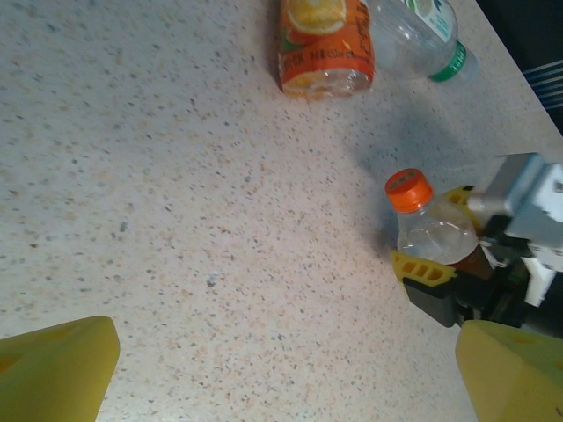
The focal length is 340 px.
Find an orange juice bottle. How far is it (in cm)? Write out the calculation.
Position in the image: (325, 50)
Endpoints: (280, 49), (372, 49)
Apparent size = 372 - 280 = 92 px
Physical size: about 5.9 cm
Depth = focal length * physical size / apparent size = 340 * 5.9 / 92 = 21.8 cm
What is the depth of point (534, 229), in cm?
17.5
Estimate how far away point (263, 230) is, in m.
0.24
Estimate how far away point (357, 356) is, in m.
0.30
